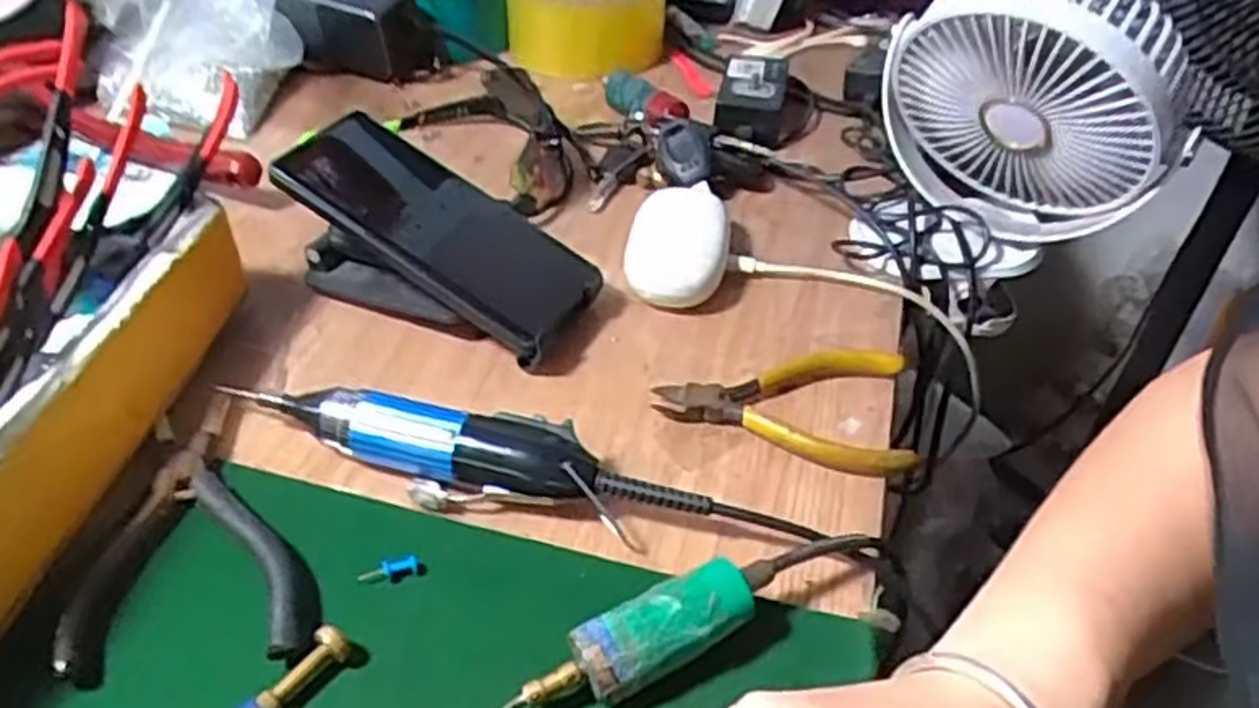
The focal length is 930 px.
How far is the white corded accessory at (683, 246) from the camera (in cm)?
53.7
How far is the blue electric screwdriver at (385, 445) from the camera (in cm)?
41.2
